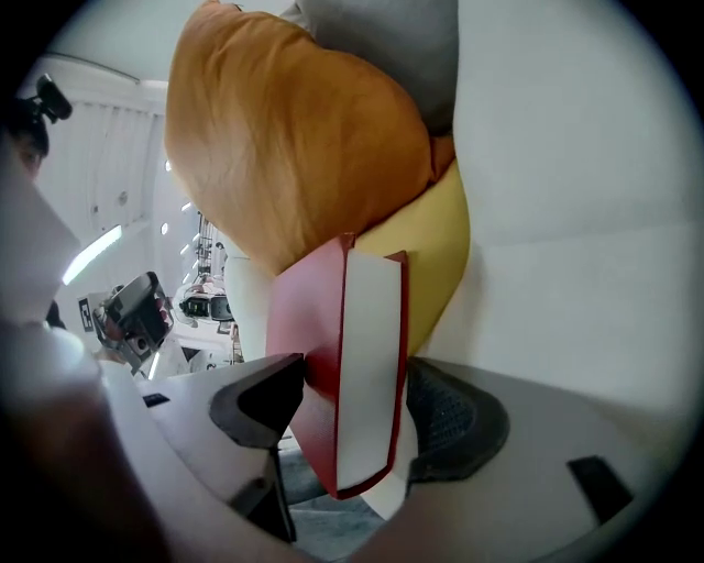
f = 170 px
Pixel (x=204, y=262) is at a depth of 3772 millimetres.
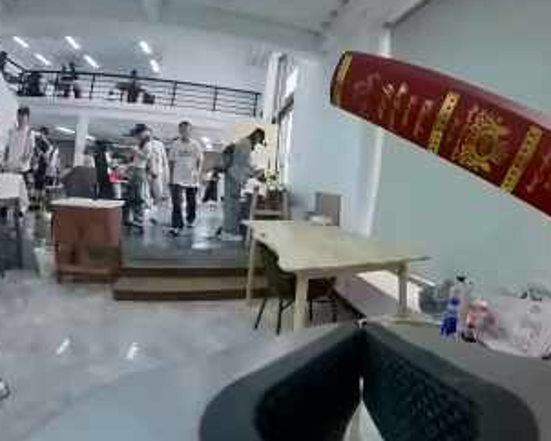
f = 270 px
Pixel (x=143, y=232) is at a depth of 4002 millimetres.
